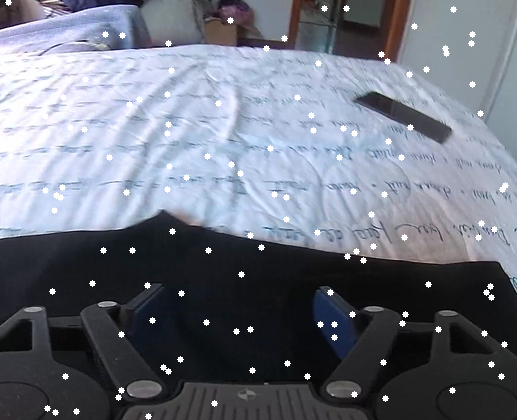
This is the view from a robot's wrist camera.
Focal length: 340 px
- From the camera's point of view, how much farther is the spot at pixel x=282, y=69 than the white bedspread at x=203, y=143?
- About 0.202 m
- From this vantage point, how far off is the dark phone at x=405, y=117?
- About 0.477 m
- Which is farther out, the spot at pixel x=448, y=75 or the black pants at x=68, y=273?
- The spot at pixel x=448, y=75
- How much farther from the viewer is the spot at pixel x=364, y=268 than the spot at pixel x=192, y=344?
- About 0.051 m
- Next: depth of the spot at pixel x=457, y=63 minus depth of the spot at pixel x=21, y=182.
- About 0.668 m
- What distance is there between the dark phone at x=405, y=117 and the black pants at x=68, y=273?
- About 0.486 m
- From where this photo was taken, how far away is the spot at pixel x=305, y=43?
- About 3.004 m
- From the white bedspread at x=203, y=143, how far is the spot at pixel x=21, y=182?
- About 0.206 m
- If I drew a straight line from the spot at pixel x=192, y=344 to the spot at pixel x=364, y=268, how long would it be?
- About 0.138 m
